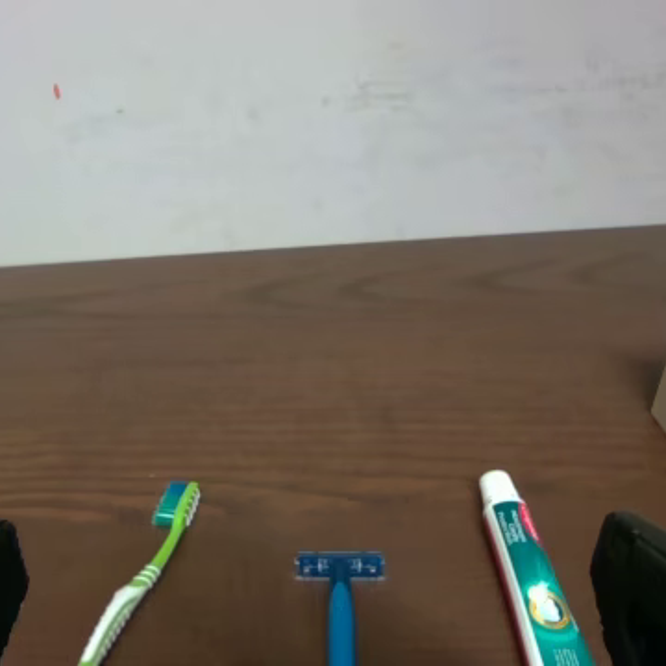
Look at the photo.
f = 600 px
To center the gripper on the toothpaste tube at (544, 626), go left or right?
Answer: Right
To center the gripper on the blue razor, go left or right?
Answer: Right
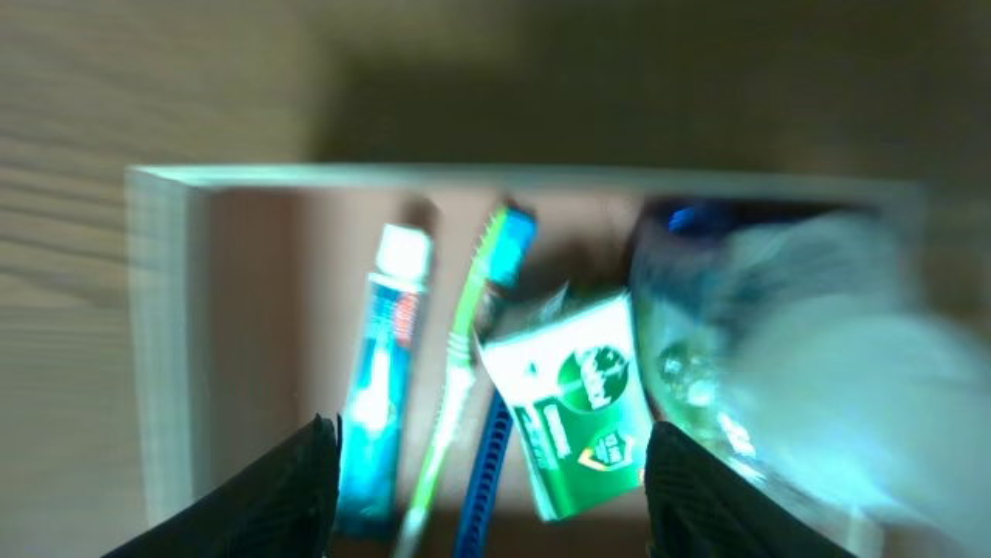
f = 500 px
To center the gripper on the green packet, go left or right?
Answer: Right
